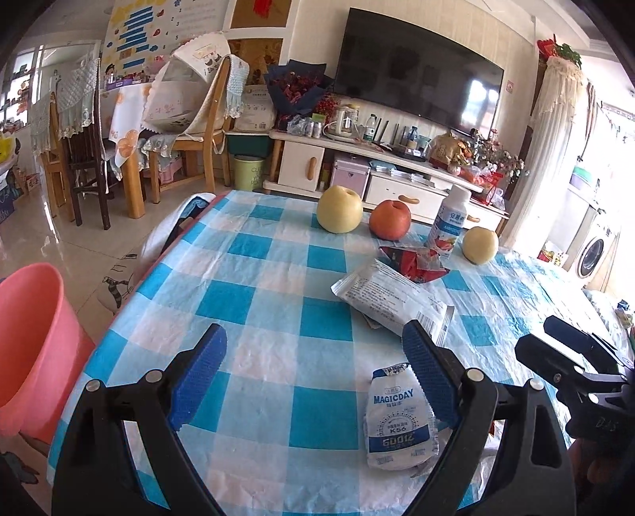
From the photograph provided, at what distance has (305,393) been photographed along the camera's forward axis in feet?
0.611

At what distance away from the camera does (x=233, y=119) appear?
139.4 cm

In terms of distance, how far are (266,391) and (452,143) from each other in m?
1.860

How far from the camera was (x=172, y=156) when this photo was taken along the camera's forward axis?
1433mm

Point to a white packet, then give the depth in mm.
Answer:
[391, 298], 258 mm

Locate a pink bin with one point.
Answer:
(31,349)

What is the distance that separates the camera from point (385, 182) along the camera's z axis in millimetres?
1400

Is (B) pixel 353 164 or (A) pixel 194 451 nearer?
(A) pixel 194 451

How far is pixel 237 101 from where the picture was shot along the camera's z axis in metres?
1.168

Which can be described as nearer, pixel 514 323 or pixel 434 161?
pixel 514 323

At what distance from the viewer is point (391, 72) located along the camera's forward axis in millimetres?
1200

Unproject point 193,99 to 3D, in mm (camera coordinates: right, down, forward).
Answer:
(-670, -886, 1017)

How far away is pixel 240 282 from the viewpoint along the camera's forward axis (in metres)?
0.282

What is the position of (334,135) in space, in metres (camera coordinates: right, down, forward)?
(0.127, -0.747, 1.335)

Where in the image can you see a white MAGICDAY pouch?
[401,420]

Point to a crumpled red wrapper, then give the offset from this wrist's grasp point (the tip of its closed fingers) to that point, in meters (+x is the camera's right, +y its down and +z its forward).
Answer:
[415, 261], offset (0.151, -0.031, 0.209)

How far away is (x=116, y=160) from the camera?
0.879 m

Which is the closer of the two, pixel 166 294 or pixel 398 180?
pixel 166 294

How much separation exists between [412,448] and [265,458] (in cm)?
11.0

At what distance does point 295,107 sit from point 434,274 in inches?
53.25

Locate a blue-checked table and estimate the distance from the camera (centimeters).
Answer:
(254, 293), 27.2 centimeters

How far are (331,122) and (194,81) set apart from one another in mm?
863
